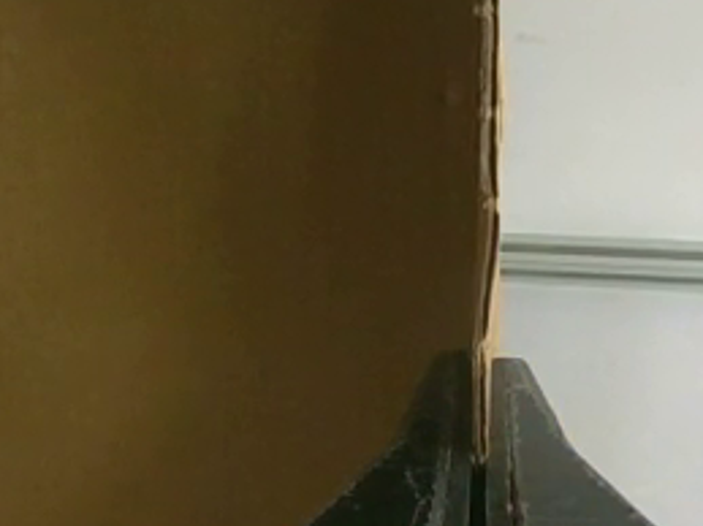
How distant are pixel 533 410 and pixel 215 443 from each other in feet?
0.225

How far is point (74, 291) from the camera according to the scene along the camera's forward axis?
0.175 m

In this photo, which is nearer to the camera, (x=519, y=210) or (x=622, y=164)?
(x=622, y=164)

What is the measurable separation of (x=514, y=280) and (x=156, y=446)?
0.713 meters

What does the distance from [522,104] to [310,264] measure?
614 millimetres

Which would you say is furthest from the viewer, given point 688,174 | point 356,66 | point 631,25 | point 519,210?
point 519,210

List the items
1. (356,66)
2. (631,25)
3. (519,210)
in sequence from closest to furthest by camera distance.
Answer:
(356,66) < (631,25) < (519,210)

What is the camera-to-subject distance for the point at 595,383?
783 millimetres

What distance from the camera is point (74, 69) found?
17.5 cm

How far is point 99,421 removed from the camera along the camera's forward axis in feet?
0.568

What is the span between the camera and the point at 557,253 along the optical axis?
0.854 meters

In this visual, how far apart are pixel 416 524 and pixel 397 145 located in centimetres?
8.1

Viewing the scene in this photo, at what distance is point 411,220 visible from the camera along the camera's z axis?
15.7cm

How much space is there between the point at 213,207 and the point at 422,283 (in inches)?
1.48

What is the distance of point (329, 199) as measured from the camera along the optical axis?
16.5 cm

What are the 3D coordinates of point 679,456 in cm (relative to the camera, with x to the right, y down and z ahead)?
(23.1, 13.7, 72.9)

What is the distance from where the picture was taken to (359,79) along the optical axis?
0.527ft

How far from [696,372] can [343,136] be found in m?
0.666

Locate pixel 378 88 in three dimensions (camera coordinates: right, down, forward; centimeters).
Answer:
(0.4, -2.6, 15.9)

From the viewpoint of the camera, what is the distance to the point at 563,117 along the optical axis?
2.478 ft

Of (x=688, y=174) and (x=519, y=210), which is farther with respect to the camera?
(x=519, y=210)

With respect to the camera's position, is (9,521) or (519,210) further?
(519,210)

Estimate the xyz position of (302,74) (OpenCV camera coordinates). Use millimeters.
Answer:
(-7, -29, 166)
